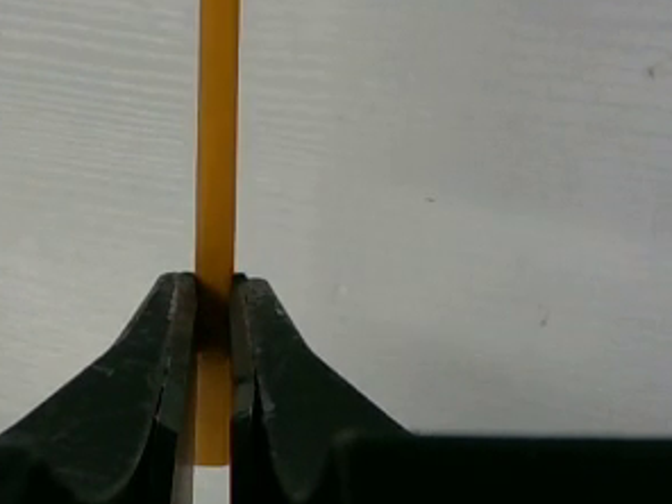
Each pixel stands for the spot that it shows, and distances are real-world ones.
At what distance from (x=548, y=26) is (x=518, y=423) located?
0.341ft

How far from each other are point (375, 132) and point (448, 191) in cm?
2.4

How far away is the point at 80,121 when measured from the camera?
0.789ft

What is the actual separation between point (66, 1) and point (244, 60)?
5.2cm

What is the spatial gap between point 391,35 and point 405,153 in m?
0.031

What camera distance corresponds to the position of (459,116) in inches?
9.22

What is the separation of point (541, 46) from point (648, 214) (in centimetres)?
5.0

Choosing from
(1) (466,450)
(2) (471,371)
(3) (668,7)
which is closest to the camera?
(1) (466,450)

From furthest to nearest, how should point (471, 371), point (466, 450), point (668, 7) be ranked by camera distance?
1. point (471, 371)
2. point (668, 7)
3. point (466, 450)

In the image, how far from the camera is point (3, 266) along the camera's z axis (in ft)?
0.823

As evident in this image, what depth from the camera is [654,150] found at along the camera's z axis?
23.3 cm

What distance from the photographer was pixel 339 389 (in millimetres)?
97

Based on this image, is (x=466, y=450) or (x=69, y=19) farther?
(x=69, y=19)

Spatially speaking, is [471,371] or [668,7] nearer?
[668,7]

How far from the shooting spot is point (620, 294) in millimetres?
241

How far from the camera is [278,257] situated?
245 mm

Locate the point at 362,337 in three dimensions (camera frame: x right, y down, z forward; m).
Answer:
(0.006, 0.023, 0.248)

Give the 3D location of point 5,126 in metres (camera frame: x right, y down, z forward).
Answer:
(-0.093, -0.035, 0.242)

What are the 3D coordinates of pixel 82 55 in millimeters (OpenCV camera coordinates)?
(-69, -54, 237)

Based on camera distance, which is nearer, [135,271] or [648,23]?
[648,23]

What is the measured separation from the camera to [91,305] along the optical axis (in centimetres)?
25.1

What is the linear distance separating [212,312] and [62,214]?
12.4cm

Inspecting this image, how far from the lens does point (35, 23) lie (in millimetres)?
236
